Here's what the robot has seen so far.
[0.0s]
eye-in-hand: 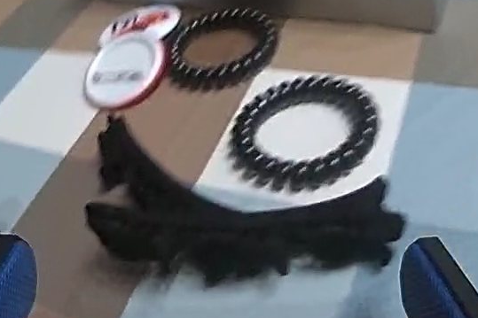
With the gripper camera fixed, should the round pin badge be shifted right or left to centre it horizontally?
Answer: right
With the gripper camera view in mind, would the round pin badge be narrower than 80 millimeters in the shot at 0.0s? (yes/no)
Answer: yes
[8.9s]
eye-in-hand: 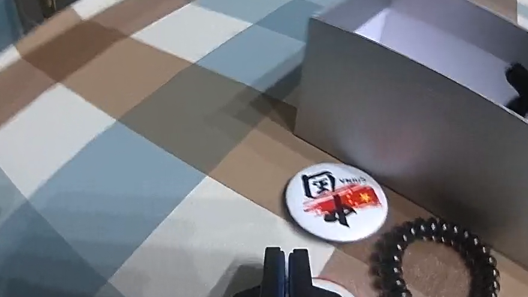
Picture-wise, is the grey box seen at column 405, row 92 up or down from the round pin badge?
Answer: up
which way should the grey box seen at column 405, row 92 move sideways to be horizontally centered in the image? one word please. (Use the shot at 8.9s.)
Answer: left
